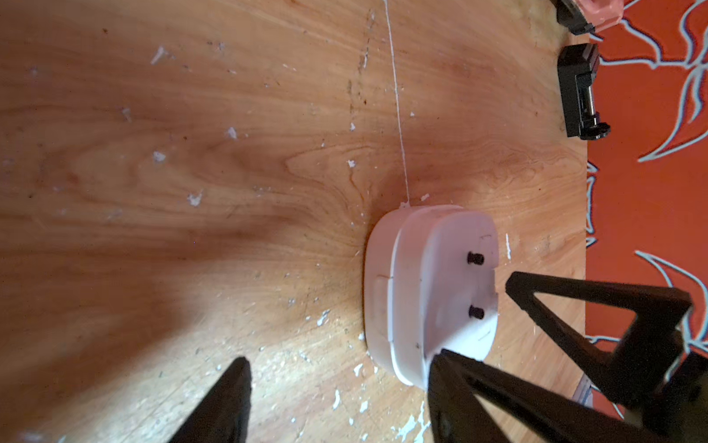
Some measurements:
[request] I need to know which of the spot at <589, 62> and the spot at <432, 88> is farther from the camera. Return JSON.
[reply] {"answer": "spot at <589, 62>"}
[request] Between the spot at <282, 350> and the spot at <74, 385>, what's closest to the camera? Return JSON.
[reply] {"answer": "spot at <74, 385>"}
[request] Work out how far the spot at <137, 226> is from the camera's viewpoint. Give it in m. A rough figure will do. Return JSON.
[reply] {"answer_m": 0.09}
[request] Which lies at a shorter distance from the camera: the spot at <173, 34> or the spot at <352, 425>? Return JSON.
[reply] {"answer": "spot at <173, 34>"}
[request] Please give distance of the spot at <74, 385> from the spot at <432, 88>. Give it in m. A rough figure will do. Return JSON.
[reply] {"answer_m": 0.22}
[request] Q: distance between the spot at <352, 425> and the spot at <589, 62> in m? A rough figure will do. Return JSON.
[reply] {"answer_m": 0.48}
